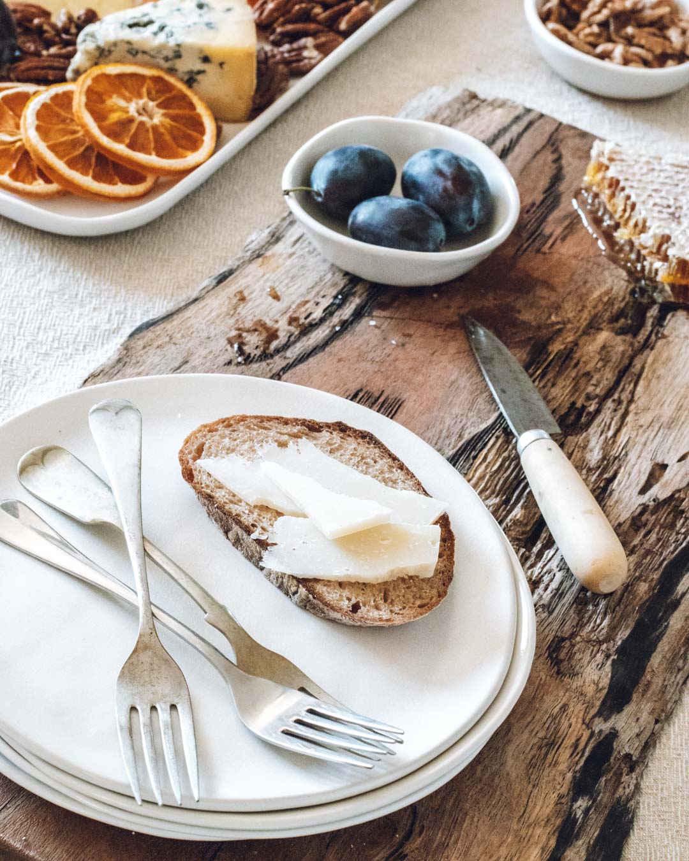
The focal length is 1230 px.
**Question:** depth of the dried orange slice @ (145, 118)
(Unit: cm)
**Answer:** 69.6cm

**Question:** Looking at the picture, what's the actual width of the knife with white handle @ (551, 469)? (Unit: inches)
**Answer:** 0.7in

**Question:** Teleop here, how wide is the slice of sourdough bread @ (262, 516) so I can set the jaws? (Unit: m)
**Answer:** 0.070m

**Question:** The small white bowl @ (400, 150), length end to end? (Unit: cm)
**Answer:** 12.6cm

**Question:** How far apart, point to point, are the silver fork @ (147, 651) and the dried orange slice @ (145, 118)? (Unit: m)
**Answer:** 0.362m

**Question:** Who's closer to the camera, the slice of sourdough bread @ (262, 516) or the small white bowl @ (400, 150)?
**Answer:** the slice of sourdough bread

